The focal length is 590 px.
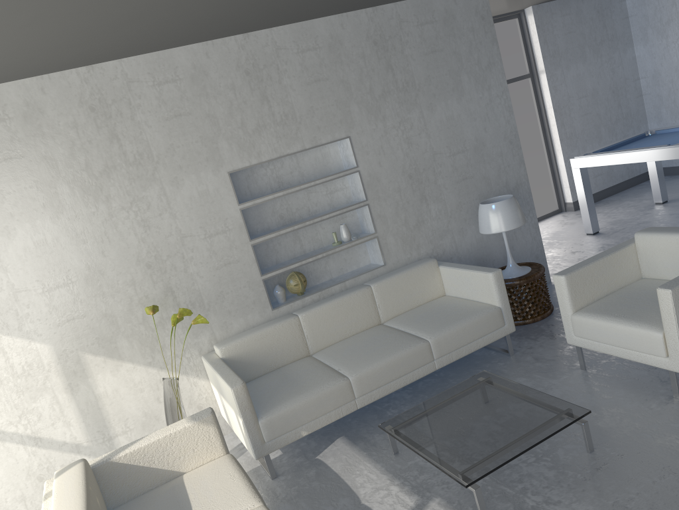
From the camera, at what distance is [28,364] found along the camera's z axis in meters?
3.46

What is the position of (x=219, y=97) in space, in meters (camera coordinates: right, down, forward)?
(-0.78, -1.02, 3.82)

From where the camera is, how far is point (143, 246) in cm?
369

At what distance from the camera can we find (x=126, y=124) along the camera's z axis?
3.60 metres

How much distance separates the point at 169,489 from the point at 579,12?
7062mm

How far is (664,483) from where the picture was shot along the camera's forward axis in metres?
2.39

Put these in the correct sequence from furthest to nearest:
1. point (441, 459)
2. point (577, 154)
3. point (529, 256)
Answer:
point (577, 154) > point (529, 256) > point (441, 459)

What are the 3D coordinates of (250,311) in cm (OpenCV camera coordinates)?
(-61, 38, 400)

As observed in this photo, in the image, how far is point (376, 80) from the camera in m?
4.28

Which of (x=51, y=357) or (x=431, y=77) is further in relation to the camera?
(x=431, y=77)

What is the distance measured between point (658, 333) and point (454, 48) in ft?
8.75

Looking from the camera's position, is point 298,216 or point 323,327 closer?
point 323,327

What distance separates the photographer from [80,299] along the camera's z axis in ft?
11.7

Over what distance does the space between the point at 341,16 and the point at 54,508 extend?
3429 mm

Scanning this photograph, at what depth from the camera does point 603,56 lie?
24.2 ft

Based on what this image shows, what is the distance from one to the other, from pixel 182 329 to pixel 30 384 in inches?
36.1

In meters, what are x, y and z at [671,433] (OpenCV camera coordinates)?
(1.51, 0.81, 2.68)

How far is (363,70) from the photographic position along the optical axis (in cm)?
423

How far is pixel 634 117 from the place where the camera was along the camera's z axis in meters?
7.66

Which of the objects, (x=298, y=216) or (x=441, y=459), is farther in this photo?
(x=298, y=216)

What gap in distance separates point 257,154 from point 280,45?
0.75 meters

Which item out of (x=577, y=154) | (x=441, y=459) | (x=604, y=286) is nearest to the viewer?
(x=441, y=459)

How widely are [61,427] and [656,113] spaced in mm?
7632
